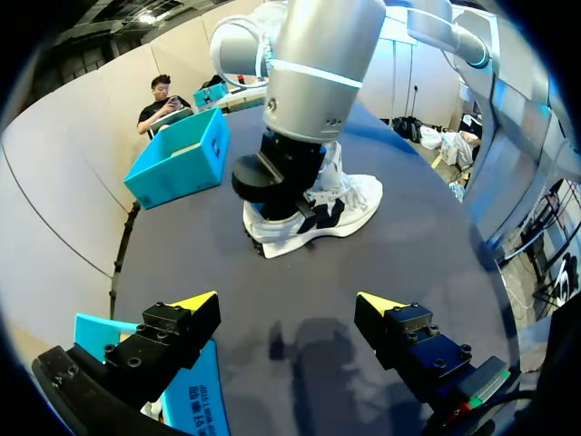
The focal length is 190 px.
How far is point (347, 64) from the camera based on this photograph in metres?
0.12

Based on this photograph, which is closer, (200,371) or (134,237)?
(200,371)

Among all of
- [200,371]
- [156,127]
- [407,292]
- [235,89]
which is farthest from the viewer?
[235,89]

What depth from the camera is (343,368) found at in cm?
22.4

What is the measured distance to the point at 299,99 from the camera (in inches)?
5.96

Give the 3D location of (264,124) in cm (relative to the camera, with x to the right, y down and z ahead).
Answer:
(-10.3, -41.7, 74.3)

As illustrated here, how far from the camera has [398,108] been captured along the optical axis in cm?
187.5

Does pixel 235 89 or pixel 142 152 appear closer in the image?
pixel 142 152

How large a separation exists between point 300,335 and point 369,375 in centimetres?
13.6

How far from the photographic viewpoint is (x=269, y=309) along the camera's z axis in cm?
30.2

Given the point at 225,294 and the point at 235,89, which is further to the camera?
the point at 235,89

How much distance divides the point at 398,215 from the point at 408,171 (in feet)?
0.60

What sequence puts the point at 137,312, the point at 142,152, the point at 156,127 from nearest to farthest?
the point at 137,312 < the point at 142,152 < the point at 156,127

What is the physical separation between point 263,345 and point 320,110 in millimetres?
331

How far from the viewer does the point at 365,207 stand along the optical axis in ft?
1.13

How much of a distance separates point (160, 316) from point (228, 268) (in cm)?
31.0

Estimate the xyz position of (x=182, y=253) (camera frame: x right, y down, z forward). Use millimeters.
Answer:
(-246, 73, 395)

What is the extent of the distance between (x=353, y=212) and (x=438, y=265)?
0.696 ft

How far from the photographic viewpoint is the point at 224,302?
1.039ft

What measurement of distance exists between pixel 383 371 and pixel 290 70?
405mm

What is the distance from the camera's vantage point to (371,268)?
31.8 cm

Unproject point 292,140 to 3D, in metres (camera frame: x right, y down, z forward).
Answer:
(0.004, -0.091, 0.199)

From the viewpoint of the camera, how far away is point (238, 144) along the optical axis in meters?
0.66
